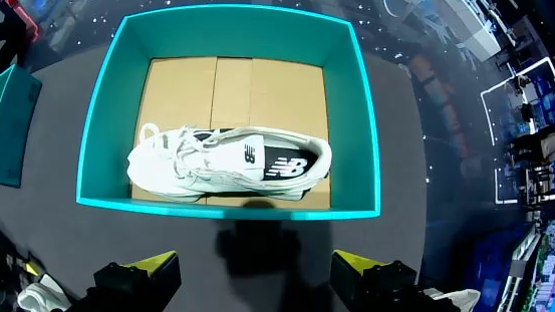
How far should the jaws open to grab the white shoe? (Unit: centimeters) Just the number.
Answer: 7.9
